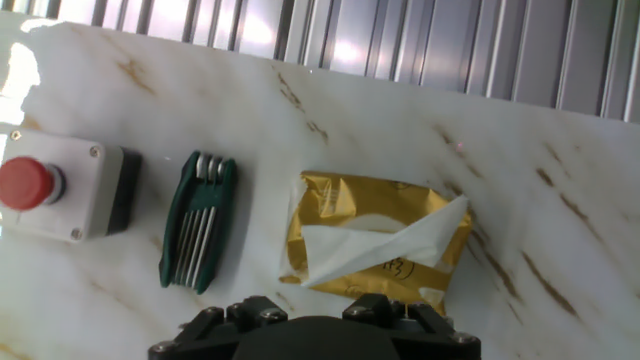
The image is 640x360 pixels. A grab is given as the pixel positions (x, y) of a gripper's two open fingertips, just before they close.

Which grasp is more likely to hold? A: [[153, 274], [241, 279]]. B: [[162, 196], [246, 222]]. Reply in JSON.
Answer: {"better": "B", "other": "off_balance"}

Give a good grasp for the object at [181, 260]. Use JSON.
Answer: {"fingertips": [[160, 211], [241, 230]]}

